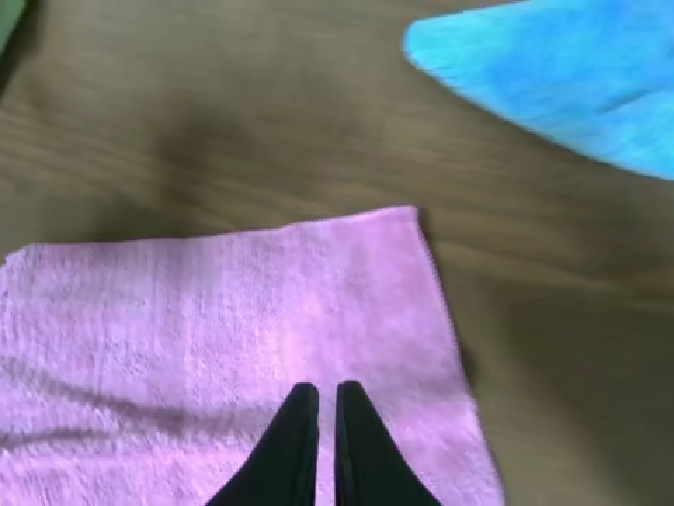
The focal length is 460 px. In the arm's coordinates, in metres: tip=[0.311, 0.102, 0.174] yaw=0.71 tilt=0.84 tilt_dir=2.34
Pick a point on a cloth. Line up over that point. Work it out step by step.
Cloth: pixel (149, 343)
Spot straight below the gripper: (348, 438)
Gap right in the picture ~ -0.125 m
Gap up in the picture ~ 0.056 m
Picture right, in the arm's axes = (cos(yaw), sin(yaw)) = (cos(0.71), sin(0.71)) = (0.758, 0.652)
Picture up, in the arm's axes = (-sin(yaw), cos(yaw)) = (-0.652, 0.758)
Move = gap right * picture right + gap up * picture up = -0.125 * (0.758, 0.652) + 0.056 * (-0.652, 0.758) = (-0.131, -0.039) m
New position = tip + move = (0.311, 0.102) + (-0.131, -0.039) = (0.180, 0.063) m
Distance to move = sqrt((-0.131)**2 + (-0.039)**2) = 0.137 m
Lined up before the move (within 0.02 m)? 0.137 >= 0.02, so no
